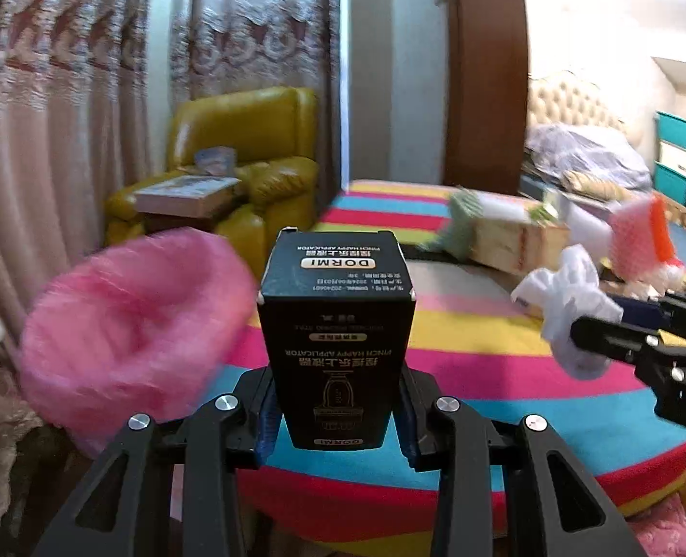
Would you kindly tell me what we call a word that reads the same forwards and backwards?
A palindrome
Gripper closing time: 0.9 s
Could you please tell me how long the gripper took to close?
The gripper took 0.9 s to close.
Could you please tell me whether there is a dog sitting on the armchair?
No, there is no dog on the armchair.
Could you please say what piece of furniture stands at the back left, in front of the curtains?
It is a yellowish-green padded armchair.
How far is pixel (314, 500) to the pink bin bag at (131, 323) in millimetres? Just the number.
329
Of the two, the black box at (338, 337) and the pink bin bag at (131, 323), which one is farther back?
pink bin bag
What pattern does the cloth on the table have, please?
Multicoloured stripes
